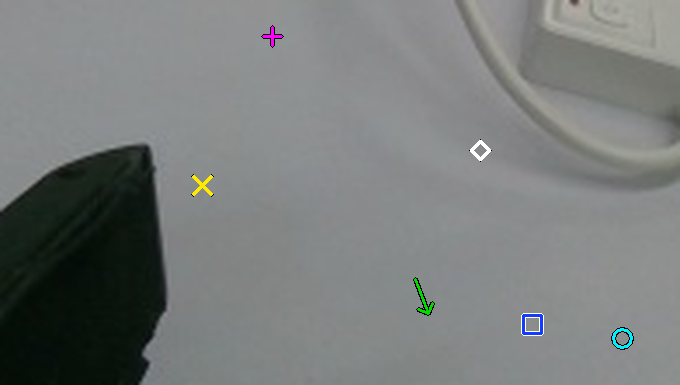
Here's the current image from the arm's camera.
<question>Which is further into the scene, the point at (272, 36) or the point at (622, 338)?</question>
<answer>point at (272, 36)</answer>
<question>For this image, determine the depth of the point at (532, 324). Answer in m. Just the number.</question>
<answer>0.204</answer>
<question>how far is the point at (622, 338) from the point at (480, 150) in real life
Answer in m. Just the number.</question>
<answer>0.077</answer>
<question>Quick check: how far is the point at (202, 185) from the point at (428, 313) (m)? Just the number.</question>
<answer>0.075</answer>
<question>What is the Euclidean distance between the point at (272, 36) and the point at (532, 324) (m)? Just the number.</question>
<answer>0.142</answer>
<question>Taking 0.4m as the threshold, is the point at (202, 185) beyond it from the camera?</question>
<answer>No.</answer>
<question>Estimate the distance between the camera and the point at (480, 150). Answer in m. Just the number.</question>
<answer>0.249</answer>
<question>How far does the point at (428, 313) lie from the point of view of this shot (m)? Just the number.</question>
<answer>0.202</answer>
